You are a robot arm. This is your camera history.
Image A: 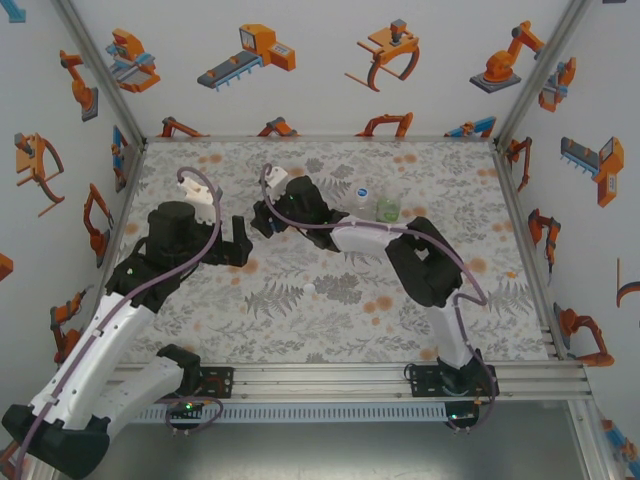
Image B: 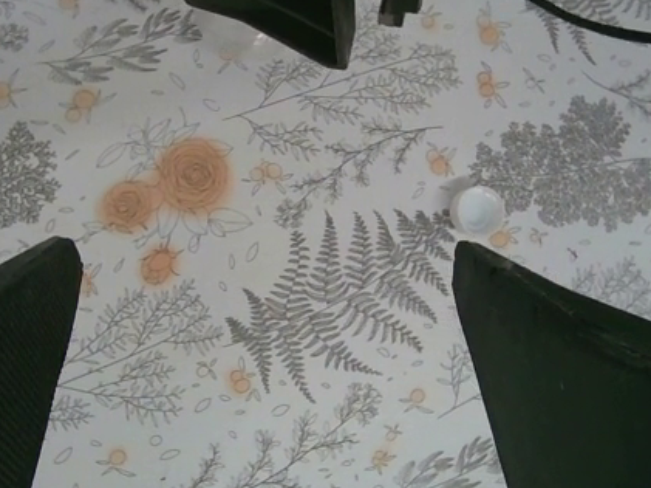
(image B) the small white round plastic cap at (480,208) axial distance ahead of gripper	6 in
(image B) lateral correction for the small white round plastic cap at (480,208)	right
